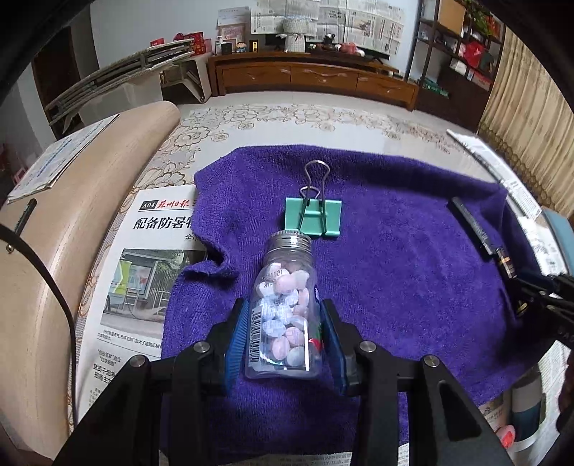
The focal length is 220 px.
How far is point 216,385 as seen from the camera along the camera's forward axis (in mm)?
61

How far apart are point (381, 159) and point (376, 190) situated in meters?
0.031

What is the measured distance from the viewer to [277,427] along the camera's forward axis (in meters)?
0.090

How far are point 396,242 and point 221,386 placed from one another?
159 millimetres

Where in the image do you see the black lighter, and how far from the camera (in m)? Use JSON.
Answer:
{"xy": [472, 226], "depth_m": 0.165}

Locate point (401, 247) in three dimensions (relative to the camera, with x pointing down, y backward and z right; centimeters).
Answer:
(-0.1, -15.9, 9.5)

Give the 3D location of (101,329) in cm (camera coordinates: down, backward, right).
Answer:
(6.2, -12.0, -14.2)

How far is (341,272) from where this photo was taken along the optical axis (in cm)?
14.7

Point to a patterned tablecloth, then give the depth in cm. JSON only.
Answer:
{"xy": [305, 118], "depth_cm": 29.6}

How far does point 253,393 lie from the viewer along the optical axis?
0.100m

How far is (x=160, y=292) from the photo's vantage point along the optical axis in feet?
0.462

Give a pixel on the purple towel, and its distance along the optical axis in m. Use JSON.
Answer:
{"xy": [395, 272], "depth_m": 0.147}

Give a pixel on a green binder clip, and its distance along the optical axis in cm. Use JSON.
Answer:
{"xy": [313, 217], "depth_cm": 15.8}

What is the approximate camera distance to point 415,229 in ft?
0.559

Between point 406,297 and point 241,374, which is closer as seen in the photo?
point 241,374

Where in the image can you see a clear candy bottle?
(285,308)

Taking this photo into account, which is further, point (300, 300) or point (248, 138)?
point (248, 138)

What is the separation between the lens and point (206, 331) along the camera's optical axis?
9.8 centimetres

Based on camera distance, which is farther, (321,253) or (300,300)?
(321,253)

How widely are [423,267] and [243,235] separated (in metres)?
0.144

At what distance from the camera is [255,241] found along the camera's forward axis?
15.9 centimetres

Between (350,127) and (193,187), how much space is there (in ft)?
0.791
